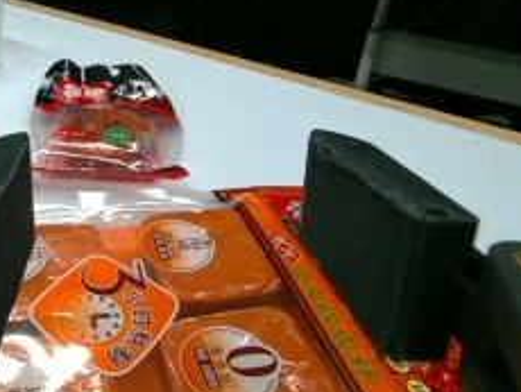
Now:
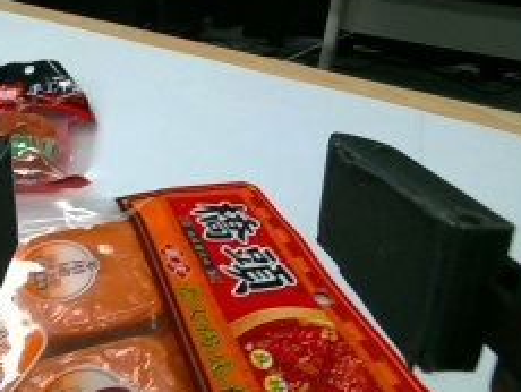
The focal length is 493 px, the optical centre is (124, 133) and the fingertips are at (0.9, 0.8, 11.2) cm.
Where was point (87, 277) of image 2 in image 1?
[205, 253]
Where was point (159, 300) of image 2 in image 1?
[278, 278]
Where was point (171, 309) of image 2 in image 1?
[290, 287]
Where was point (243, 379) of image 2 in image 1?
[366, 353]
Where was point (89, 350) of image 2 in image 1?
[220, 314]
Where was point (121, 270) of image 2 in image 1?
[236, 250]
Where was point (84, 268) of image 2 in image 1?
[201, 245]
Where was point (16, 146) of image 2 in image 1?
[117, 136]
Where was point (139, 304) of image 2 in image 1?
[259, 280]
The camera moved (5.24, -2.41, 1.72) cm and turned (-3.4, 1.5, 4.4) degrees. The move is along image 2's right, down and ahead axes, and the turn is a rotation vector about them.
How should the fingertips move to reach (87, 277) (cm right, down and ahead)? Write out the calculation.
Same point in image 1: (205, 253)
Lens distortion: small
With the camera's turn undone = (205, 253) rotated by (3.4, -1.5, -4.4) degrees = (199, 216)
Disparity in x = 199 − 87 = 112 px
Pixels from centre = 199 − 124 = 75 px
Depth = (focal length × move right − pixels from centre × move ahead) / disparity = (493 × 5.24 − 75 × 1.72) / 112 = (2583.32 − 129) / 112 = 2454.32 / 112 = 21.9 cm
Right of the camera = (x − centre x) × depth / focal length = (87 − 124) × 21.9 / 493 = -1.6 cm
Down from the camera = (y − centre y) × depth / focal length = (277 − 133) × 21.9 / 493 = 6.4 cm
From the fingertips = (right, down, depth) − fingertips = (-1.6, 6.4, 21.9) − (0.9, 0.8, 11.2) = (-2.5, 5.6, 10.7) cm
Between the fingers? no
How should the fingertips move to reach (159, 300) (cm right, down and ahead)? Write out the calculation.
Same point in image 1: (278, 278)
Lens distortion: small
With the camera's turn undone = (278, 278) rotated by (3.4, -1.5, -4.4) degrees = (271, 234)
Disparity in x = 271 − 159 = 112 px
Pixels from centre = 271 − 124 = 147 px
Depth = (focal length × move right − pixels from centre × move ahead) / disparity = (493 × 5.24 − 147 × 1.72) / 112 = (2583.32 − 252.84) / 112 = 2330.48 / 112 = 20.8 cm
Right of the camera = (x − centre x) × depth / focal length = (159 − 124) × 20.8 / 493 = 1.5 cm
Down from the camera = (y − centre y) × depth / focal length = (300 − 133) × 20.8 / 493 = 7.0 cm
From the fingertips = (right, down, depth) − fingertips = (1.5, 7.0, 20.8) − (0.9, 0.8, 11.2) = (0.6, 6.2, 9.6) cm
Between the fingers? no
